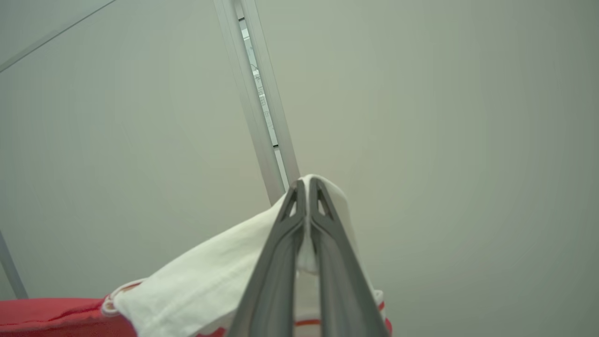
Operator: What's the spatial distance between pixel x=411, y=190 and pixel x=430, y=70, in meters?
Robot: 0.235 m
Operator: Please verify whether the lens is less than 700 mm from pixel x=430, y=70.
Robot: yes
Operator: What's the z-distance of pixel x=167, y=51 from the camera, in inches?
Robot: 20.9 in
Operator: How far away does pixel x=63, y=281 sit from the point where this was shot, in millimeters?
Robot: 684 mm
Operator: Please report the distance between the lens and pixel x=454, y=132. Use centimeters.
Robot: 43.6 cm
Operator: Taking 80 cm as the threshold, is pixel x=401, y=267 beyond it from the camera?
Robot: no
